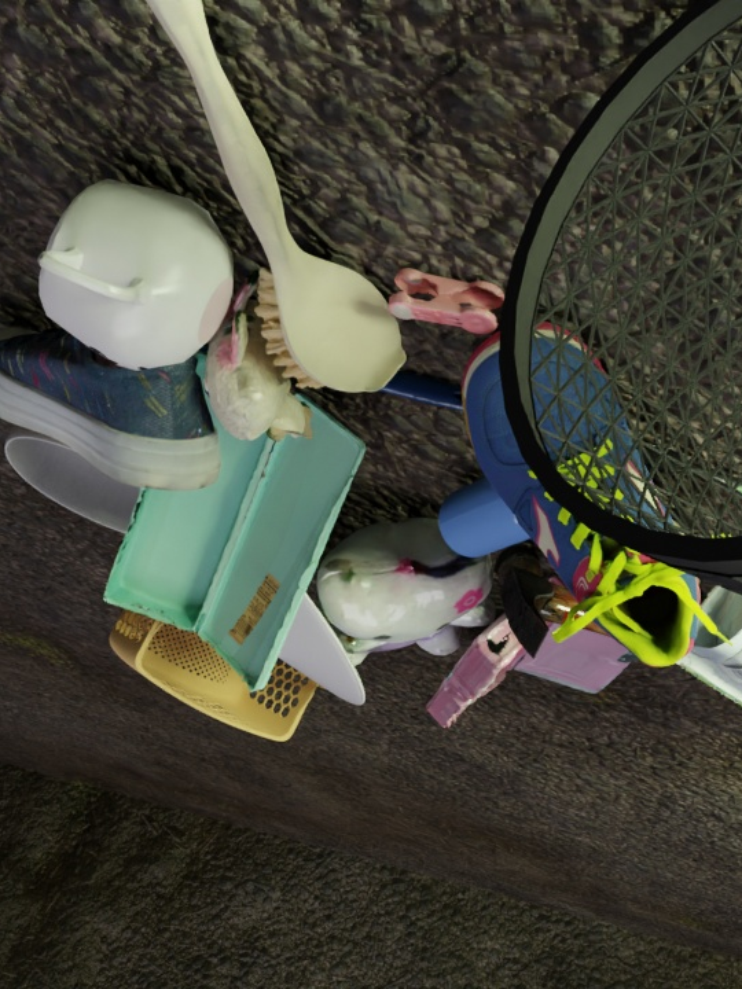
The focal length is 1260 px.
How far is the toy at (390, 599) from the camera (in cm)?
95.9
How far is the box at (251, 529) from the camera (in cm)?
79.6
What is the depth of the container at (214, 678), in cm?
114.5
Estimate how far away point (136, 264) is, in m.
0.578
